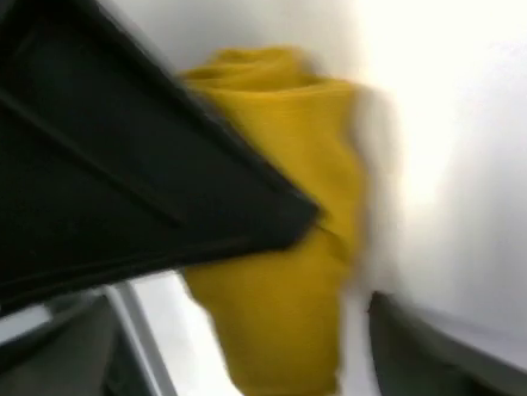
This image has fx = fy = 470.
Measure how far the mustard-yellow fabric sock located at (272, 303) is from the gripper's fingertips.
~0.034 m
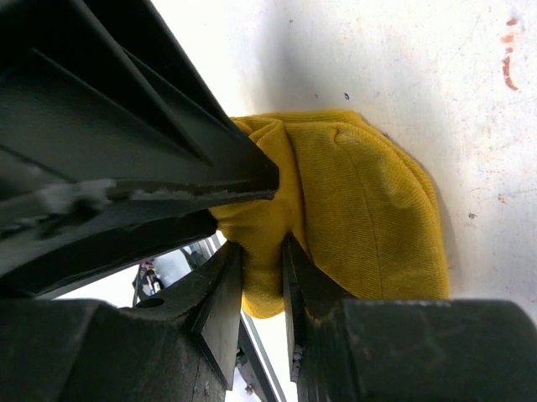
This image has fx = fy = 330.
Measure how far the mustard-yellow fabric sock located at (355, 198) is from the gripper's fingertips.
~0.053 m
